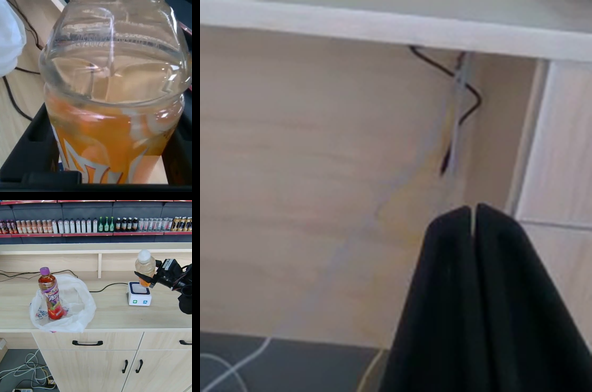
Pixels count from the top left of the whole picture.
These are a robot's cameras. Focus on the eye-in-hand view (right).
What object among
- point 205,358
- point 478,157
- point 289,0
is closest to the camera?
point 289,0

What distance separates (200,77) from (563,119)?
0.69 meters

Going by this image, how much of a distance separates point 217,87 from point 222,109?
0.109 ft

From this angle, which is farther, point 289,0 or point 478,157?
point 478,157

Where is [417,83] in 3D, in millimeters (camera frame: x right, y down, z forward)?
(37, -152, 978)

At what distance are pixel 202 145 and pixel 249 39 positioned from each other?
199 mm

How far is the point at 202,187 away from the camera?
1.13 meters

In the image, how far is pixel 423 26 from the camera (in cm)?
41.6

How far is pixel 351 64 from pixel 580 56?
588mm

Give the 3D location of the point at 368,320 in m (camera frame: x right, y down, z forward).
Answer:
(-0.041, 0.234, 1.295)

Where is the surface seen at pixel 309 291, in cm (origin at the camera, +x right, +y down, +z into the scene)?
(-14.6, 17.3, 126.0)

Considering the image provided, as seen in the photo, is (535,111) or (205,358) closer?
(535,111)

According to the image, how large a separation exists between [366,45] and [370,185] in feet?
0.76

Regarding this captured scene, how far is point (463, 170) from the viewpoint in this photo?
40.14 inches

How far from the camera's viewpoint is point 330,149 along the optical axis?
1.06 metres

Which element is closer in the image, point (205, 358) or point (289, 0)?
point (289, 0)

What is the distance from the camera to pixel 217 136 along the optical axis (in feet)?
3.51

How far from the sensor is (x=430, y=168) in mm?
1062

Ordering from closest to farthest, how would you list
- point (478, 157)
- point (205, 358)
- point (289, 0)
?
point (289, 0) < point (478, 157) < point (205, 358)

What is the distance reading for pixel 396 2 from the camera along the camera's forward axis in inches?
16.77

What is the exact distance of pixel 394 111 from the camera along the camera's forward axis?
1009 millimetres

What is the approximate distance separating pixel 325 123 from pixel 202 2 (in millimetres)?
613

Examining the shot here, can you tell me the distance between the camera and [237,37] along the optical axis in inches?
38.04
